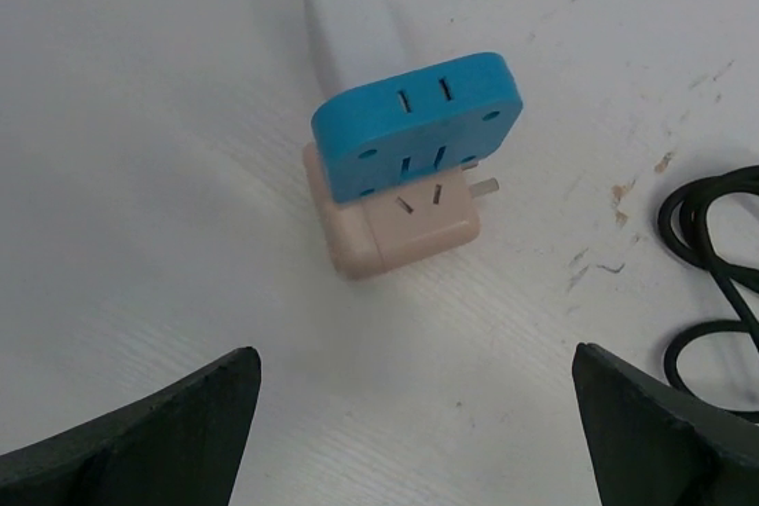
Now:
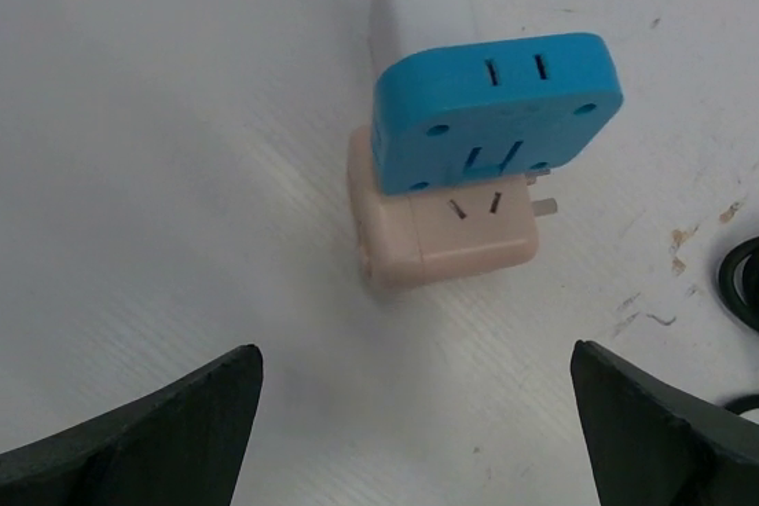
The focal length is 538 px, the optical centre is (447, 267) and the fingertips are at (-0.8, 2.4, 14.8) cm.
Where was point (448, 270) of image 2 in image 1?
[406, 256]
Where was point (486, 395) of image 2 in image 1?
[460, 356]
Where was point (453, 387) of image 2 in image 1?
[430, 352]
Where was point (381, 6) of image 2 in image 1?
[315, 34]
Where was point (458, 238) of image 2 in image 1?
[409, 230]
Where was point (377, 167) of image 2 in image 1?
[327, 181]
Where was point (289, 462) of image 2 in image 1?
[294, 433]
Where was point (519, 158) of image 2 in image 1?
[448, 157]
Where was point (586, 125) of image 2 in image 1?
[497, 125]
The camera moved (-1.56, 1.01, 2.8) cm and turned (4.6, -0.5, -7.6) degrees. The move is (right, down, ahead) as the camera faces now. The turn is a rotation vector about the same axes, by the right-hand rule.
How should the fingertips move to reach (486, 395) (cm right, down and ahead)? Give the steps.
Same point in image 1: (460, 356)
Lens distortion: small
Corrected for the turn = (460, 356) rotated by (-4.6, 0.5, 7.6) degrees = (450, 402)
Shift in x = 450 - 486 = -36 px
Pixels from centre = 450 - 447 = 3 px
Depth = (focal length × move right - pixels from centre × move ahead) / shift = (538 × (-1.56) - 3 × 2.8) / (-36) = (-839.28 - 8.4) / (-36) = -847.68 / (-36) = 23.5 cm
Right of the camera = (x - centre x) × depth / focal length = (486 - 447) × 23.5 / 538 = 1.7 cm
Down from the camera = (y - centre y) × depth / focal length = (395 - 267) × 23.5 / 538 = 5.6 cm
From the fingertips = (right, down, depth) - fingertips = (1.7, 5.6, 23.5) - (-0.8, 2.4, 14.8) = (2.5, 3.2, 8.7) cm
Between the fingers? no
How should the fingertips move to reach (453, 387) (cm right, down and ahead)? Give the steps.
Same point in image 1: (430, 352)
Lens distortion: small
Corrected for the turn = (430, 352) rotated by (-4.6, 0.5, 7.6) degrees = (420, 394)
Shift in x = 420 - 453 = -33 px
Pixels from centre = 420 - 447 = -27 px
Depth = (focal length × move right - pixels from centre × move ahead) / shift = (538 × (-1.56) - (-27) × 2.8) / (-33) = (-839.28 - (-75.6)) / (-33) = -763.68 / (-33) = 23.1 cm
Right of the camera = (x - centre x) × depth / focal length = (453 - 447) × 23.1 / 538 = 0.3 cm
Down from the camera = (y - centre y) × depth / focal length = (387 - 267) × 23.1 / 538 = 5.2 cm
From the fingertips = (right, down, depth) - fingertips = (0.3, 5.2, 23.1) - (-0.8, 2.4, 14.8) = (1.1, 2.8, 8.3) cm
Between the fingers? no
